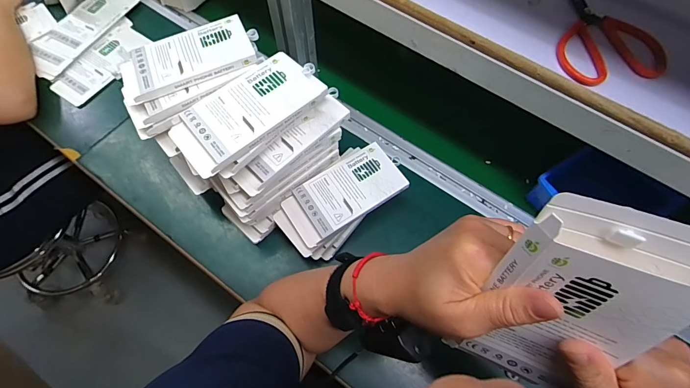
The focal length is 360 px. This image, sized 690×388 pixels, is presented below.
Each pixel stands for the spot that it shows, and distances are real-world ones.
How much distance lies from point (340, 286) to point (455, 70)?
0.280 m

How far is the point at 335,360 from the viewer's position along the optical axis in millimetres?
441

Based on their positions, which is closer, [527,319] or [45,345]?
[527,319]

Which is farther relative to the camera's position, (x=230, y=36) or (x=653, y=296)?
(x=230, y=36)

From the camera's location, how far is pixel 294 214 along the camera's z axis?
18.36 inches

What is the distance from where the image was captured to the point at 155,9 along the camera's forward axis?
680mm

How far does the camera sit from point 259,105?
384 mm

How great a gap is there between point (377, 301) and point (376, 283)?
12mm

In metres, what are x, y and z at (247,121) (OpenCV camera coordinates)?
(-0.102, -0.075, 0.377)

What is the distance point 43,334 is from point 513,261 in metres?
1.414

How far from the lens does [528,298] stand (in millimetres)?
191

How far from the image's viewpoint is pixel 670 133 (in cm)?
32.1

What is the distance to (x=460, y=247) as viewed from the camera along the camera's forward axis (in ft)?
0.704

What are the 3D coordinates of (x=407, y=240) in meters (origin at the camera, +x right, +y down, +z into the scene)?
(0.090, 0.066, 0.516)

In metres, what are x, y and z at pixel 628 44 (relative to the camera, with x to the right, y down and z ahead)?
(0.280, -0.148, 0.358)

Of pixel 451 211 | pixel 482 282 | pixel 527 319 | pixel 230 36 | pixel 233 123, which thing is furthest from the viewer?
pixel 451 211

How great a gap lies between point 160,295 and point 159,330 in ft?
0.339

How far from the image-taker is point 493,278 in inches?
8.34

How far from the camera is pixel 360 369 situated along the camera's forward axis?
0.437 m

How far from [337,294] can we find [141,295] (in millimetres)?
1048

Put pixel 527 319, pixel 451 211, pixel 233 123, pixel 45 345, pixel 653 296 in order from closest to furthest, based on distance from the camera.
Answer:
pixel 653 296
pixel 527 319
pixel 233 123
pixel 451 211
pixel 45 345

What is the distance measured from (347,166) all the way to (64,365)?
1166 millimetres

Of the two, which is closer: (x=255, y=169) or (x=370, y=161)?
(x=255, y=169)
